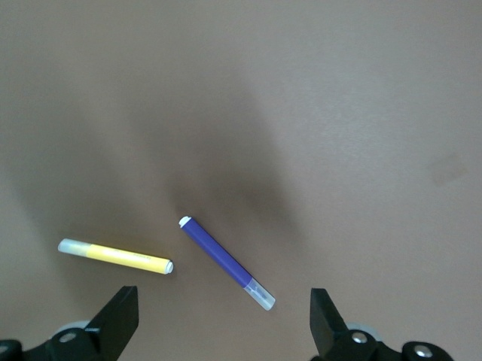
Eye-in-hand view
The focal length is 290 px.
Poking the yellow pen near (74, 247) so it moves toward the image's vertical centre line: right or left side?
Left.

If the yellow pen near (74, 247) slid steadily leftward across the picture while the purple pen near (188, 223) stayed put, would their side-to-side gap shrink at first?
No.

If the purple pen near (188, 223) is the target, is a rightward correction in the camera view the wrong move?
Yes.

